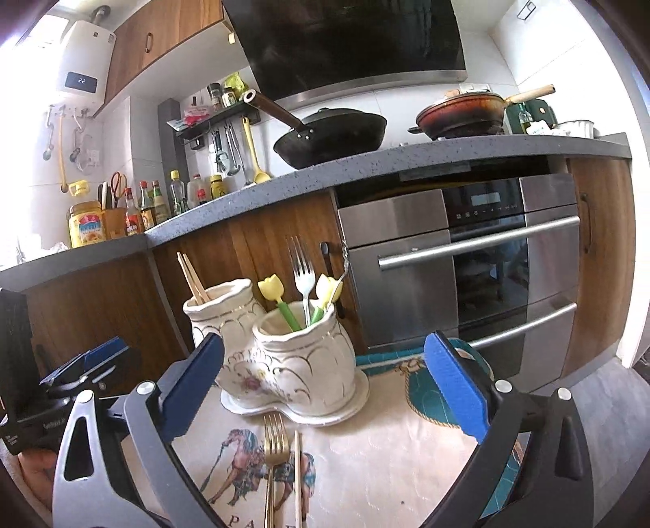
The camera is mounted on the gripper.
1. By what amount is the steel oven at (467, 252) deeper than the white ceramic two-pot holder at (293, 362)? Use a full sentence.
In this image, the steel oven at (467, 252) is behind the white ceramic two-pot holder at (293, 362) by roughly 18.8 cm.
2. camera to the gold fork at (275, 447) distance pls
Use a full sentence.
Looking through the camera, the gold fork at (275, 447) is about 19.9 cm away.
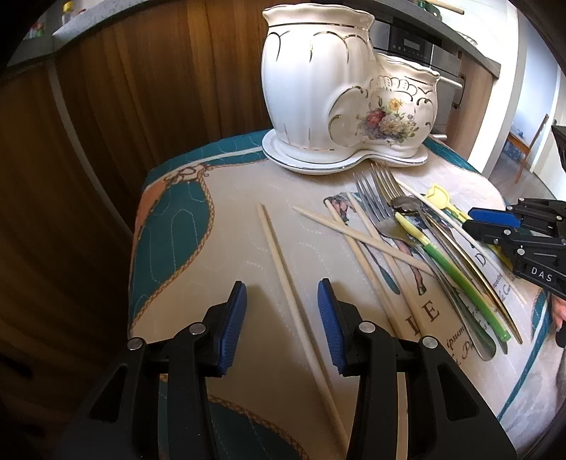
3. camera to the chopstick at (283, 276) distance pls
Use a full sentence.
Looking through the camera, the chopstick at (283, 276) is about 13.1 cm away.
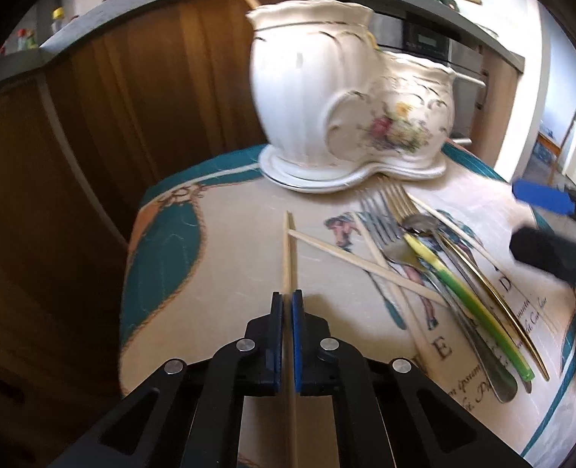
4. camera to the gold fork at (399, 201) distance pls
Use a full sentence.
Looking through the camera, the gold fork at (399, 201) is about 18.0 cm away.
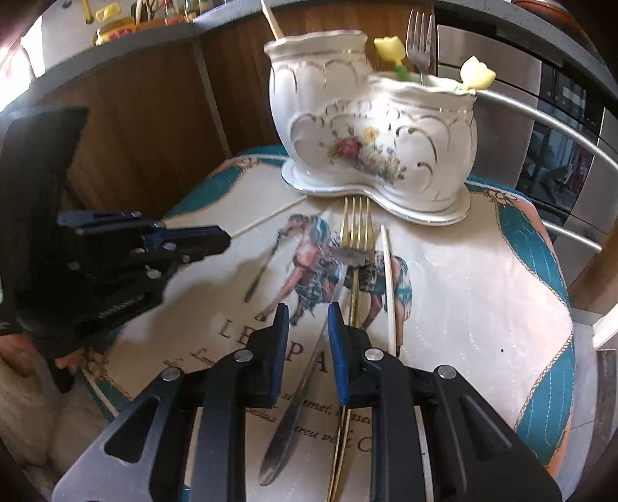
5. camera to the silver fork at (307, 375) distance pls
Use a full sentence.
Looking through the camera, the silver fork at (307, 375) is about 12.1 cm away.
